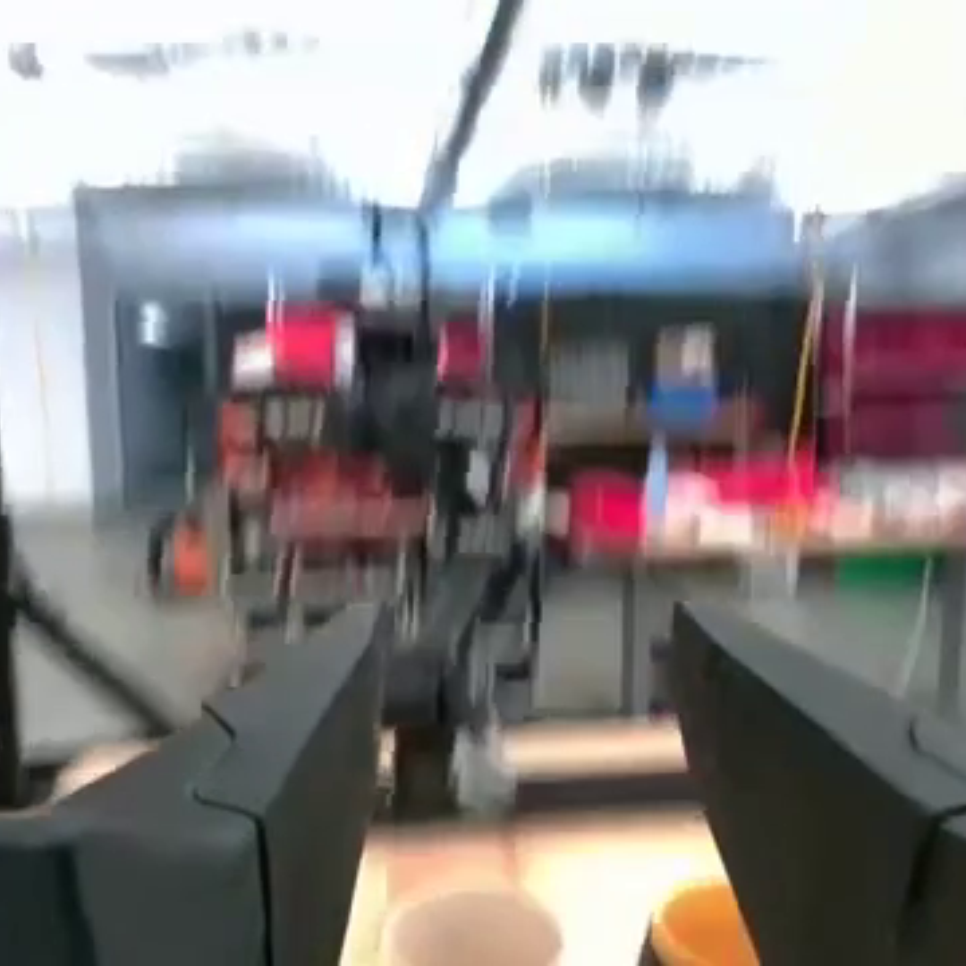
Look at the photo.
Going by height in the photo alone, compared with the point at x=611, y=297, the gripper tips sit lower.
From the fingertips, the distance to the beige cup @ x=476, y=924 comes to 0.356 m.
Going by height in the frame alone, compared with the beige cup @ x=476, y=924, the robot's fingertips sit higher.
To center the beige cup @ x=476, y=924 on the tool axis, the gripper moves 0.006 m right and 0.283 m down.
